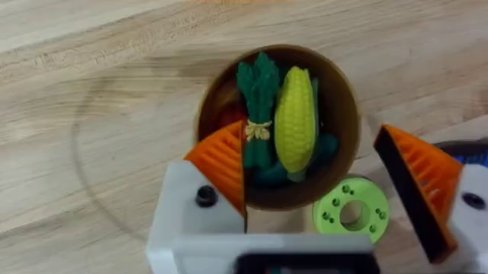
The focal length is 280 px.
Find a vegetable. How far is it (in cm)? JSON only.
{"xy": [294, 118], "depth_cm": 23.8}
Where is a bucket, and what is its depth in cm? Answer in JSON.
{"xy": [344, 99], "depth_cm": 26.5}
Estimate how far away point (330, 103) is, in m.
0.282
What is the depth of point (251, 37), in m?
0.340
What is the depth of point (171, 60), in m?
0.329
